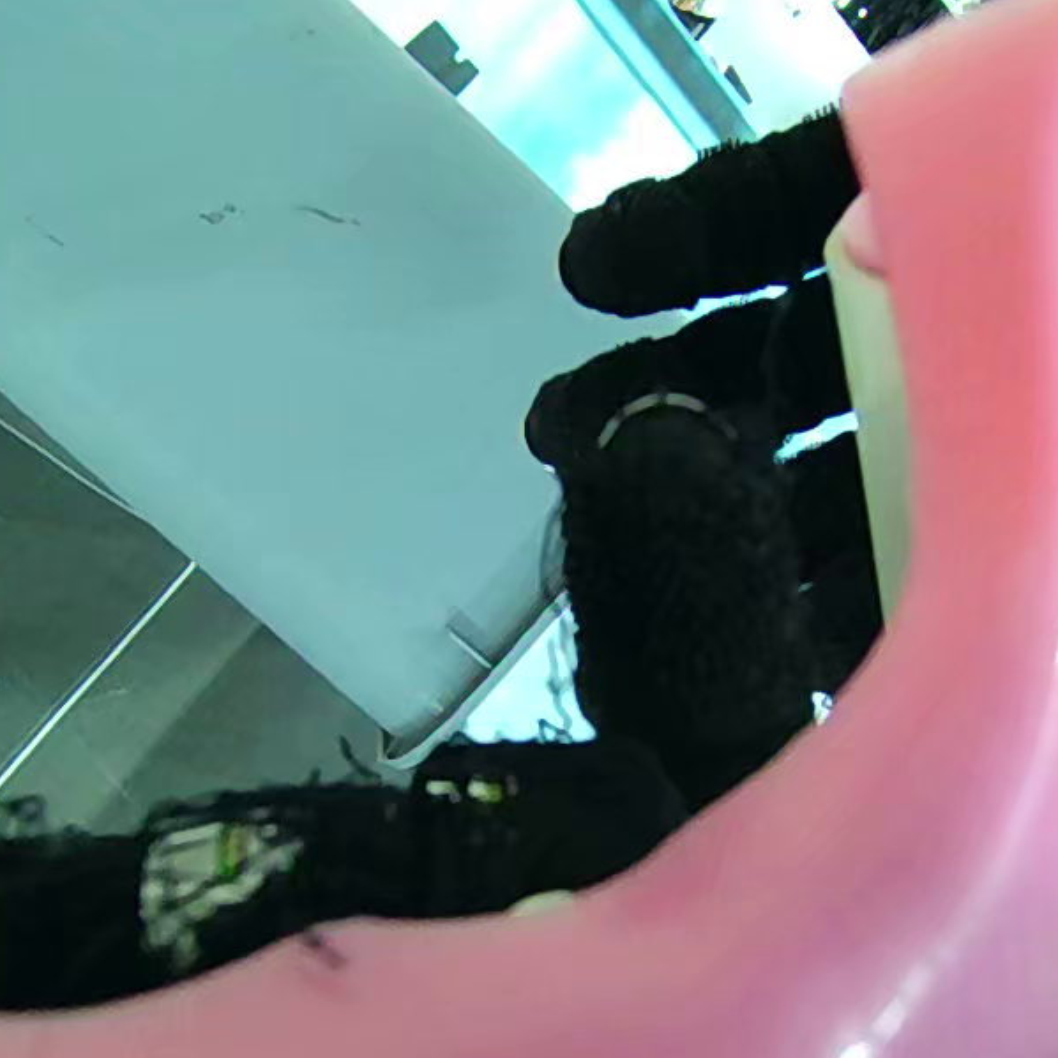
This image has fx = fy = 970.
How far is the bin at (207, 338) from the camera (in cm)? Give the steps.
Actual span ≈ 15.6 cm
Opposite edges: (80, 465), (420, 68)
Apparent span = sqrt((420 - 80)^2 + (465 - 68)^2) = 523 px
Depth = focal length * actual span / apparent span = 970 * 15.6 / 523 = 28.9 cm
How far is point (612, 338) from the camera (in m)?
0.304
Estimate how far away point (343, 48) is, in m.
0.272
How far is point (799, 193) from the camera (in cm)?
14.5
